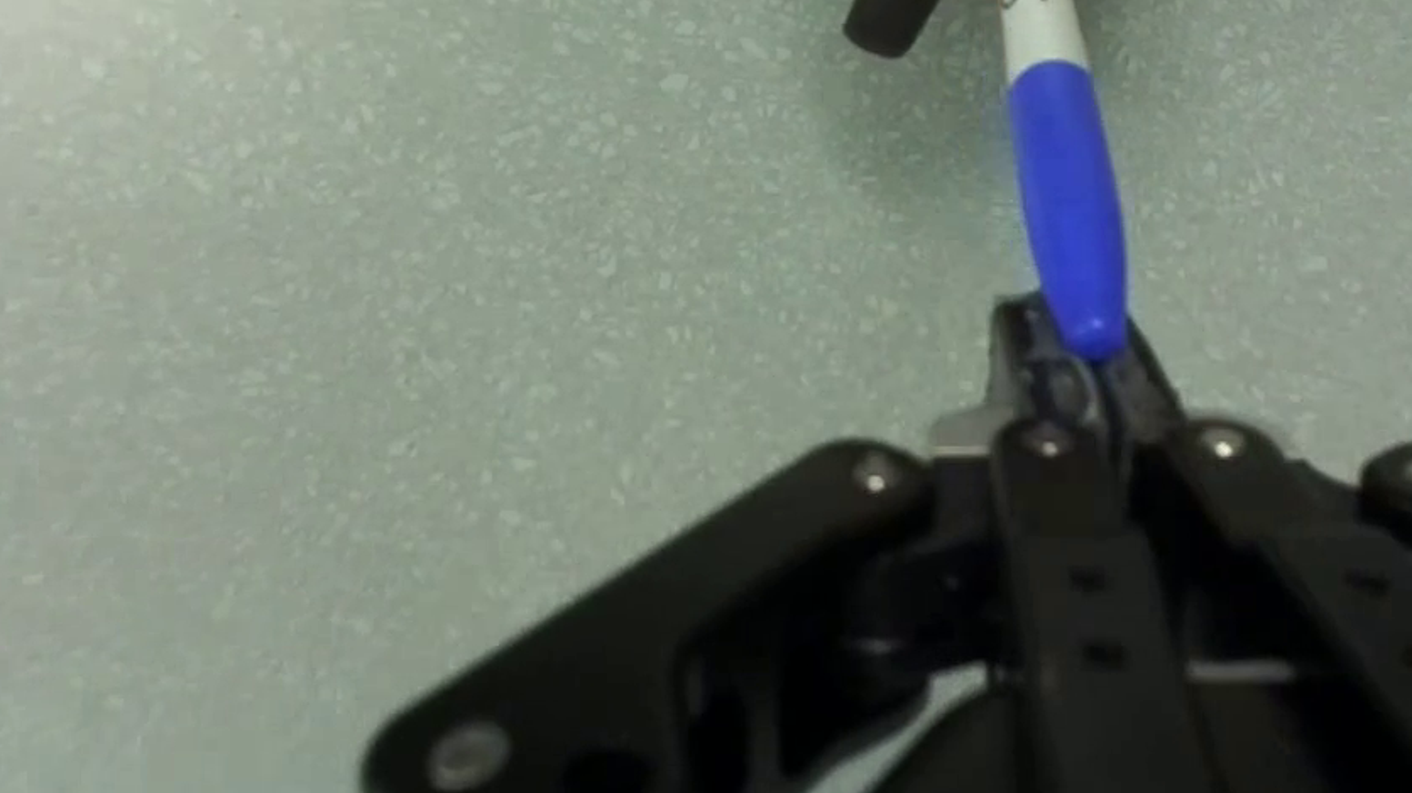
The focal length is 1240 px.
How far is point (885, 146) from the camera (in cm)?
36.6
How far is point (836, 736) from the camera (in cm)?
11.8
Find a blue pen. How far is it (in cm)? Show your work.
Pixel: (1061, 147)
Endpoints: (1008, 100), (1090, 82)
Size in pixels = √((1090 - 1008)² + (100 - 82)²) = 84 px
Physical size ≈ 1.2 cm
Distance = focal length × physical size / size in pixels = 1240 × 1.2 / 84 = 17.7 cm
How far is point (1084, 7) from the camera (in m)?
0.347
